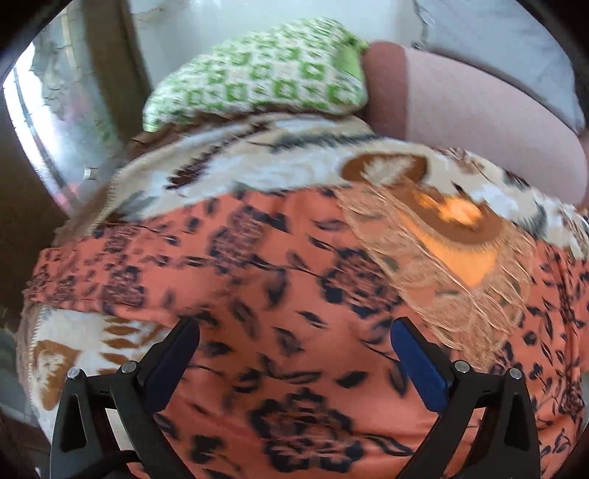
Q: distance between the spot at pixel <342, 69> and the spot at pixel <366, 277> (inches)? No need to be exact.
Approx. 15 inches.
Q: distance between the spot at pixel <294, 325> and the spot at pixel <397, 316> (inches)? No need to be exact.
Approx. 3 inches.
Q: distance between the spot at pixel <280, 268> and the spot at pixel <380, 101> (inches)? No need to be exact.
Approx. 16 inches.
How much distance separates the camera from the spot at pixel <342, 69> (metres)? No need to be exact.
Approx. 0.30 metres.
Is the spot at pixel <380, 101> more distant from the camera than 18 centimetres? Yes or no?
Yes.
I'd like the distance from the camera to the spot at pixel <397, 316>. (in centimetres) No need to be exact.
Approx. 15 centimetres.
